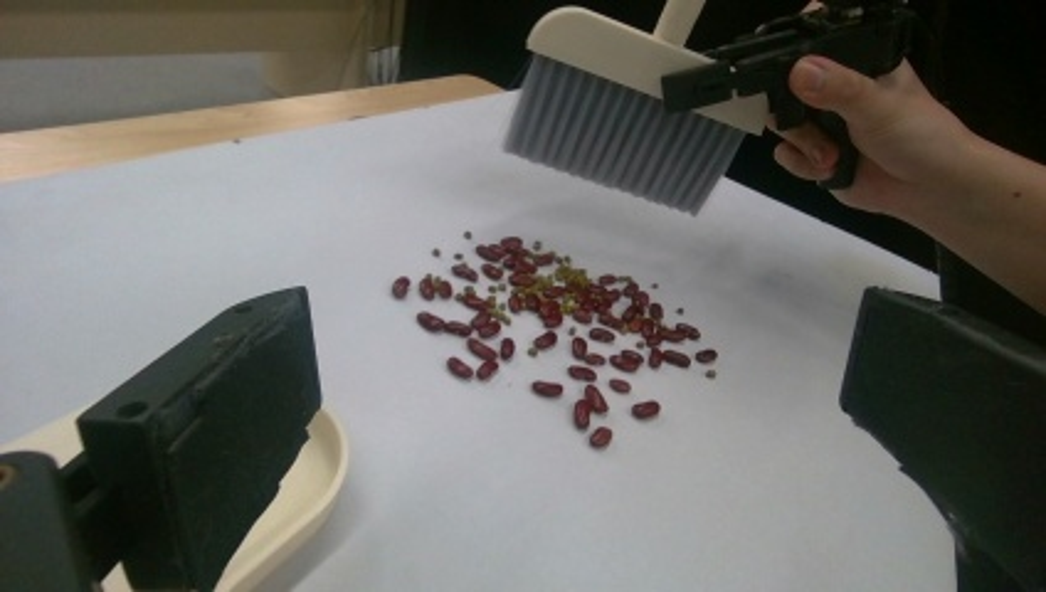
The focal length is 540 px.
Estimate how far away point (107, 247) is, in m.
0.28
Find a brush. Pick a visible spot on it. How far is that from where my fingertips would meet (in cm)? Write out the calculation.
Where the fingertips would meet: at (570, 305), depth ≈ 11.2 cm
Brush: at (593, 129), depth ≈ 34.7 cm
Forward = object depth - fingertip depth = 34.7 - 11.2 = 23.5 cm
Right of the fingertips ≈ 3.6 cm
Down from the fingertips ≈ -11.0 cm
Total distance = √(forward² + right² + down²) = √(23.5² + 3.6² + (-11.0)²) = 26.2 cm
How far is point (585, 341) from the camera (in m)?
0.30
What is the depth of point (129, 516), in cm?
5.7
